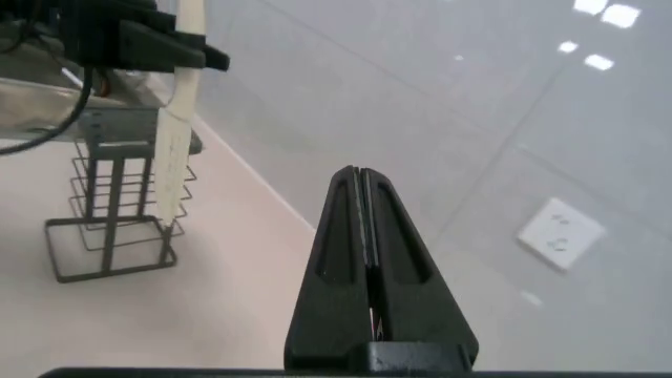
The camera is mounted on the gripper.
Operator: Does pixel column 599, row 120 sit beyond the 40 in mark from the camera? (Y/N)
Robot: N
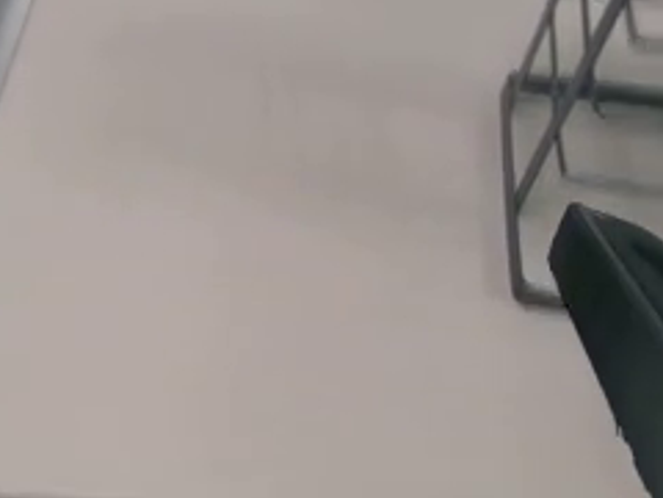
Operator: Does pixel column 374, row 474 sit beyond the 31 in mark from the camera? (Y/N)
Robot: N
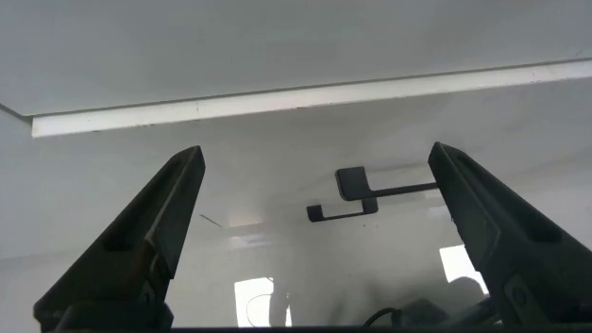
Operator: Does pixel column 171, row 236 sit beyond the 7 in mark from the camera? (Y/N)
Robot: N
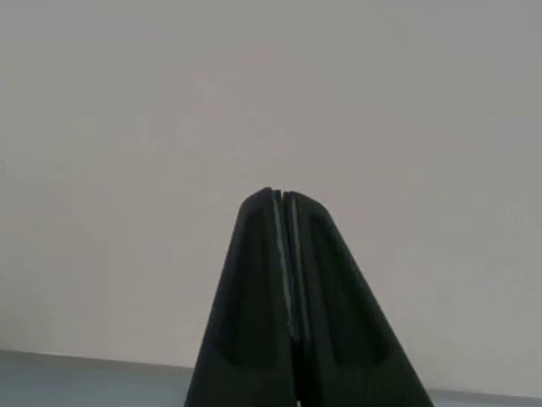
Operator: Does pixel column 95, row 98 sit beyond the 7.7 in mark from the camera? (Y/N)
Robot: Y
